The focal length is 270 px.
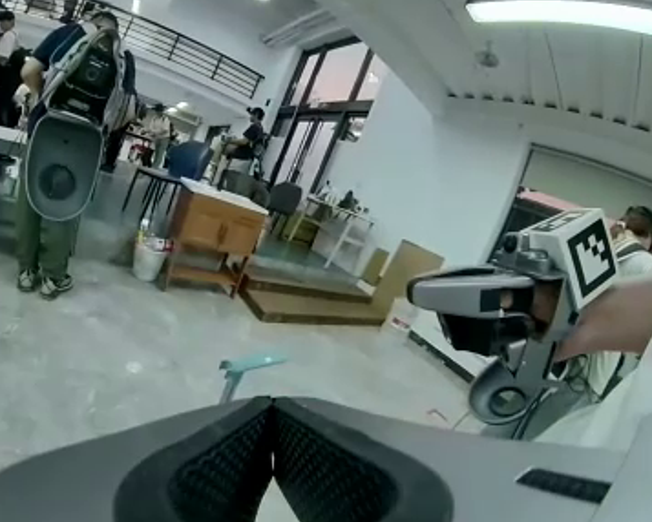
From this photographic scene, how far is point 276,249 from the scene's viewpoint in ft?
10.849

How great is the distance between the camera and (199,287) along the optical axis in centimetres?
201.9

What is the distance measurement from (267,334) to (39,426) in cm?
143.3

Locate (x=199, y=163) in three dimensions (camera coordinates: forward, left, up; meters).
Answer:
(2.168, 1.069, 0.867)

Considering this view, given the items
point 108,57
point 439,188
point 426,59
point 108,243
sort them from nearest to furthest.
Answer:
1. point 108,57
2. point 108,243
3. point 426,59
4. point 439,188

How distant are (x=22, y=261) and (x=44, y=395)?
0.807m

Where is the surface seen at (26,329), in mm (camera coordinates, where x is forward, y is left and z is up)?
(756, 1278, -307)

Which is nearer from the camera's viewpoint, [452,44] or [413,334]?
[452,44]

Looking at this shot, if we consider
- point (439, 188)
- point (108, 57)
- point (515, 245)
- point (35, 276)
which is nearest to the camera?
point (515, 245)

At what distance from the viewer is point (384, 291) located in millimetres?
3442

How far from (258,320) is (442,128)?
316.1cm

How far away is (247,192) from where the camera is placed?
263.3cm

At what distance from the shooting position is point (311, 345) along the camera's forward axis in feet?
6.599

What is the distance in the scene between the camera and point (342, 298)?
297.6 centimetres

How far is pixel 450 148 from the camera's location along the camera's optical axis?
3198 mm

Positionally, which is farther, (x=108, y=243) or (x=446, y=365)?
(x=446, y=365)

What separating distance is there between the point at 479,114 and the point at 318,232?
2.652 meters

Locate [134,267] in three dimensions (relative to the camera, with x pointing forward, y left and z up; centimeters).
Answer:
(166.5, 134.7, -4.4)

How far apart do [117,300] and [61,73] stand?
123.8 cm

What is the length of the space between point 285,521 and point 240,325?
1247mm

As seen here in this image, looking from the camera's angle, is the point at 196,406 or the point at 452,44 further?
the point at 452,44

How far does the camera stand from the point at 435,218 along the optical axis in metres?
3.253

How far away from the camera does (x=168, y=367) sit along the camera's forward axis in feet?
3.621
